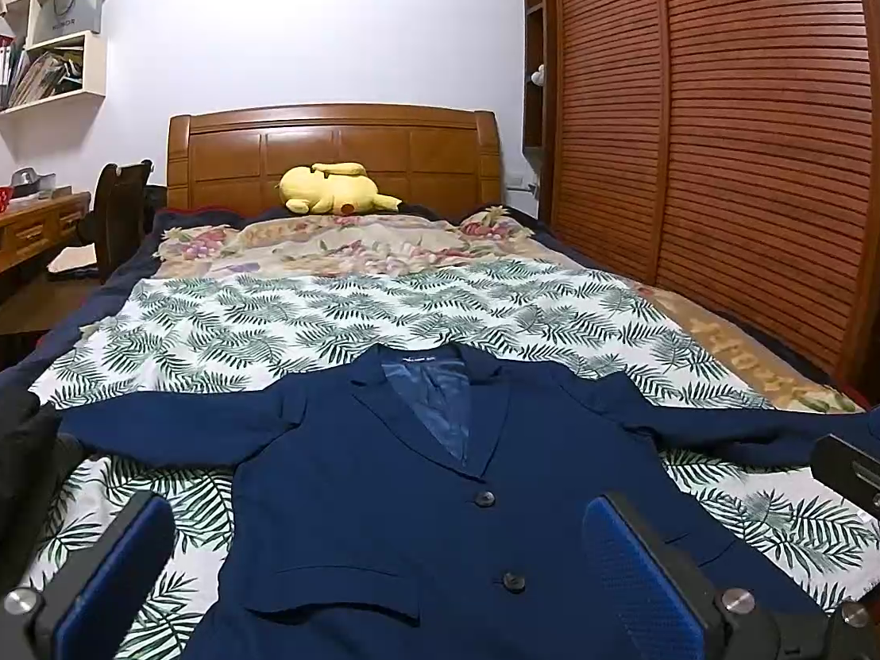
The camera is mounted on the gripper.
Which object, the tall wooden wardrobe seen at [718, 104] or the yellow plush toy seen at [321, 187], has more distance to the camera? yellow plush toy
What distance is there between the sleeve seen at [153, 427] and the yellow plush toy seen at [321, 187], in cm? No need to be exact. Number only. 139
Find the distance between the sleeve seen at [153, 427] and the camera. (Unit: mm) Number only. 516
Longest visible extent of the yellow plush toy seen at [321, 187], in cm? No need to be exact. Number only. 37
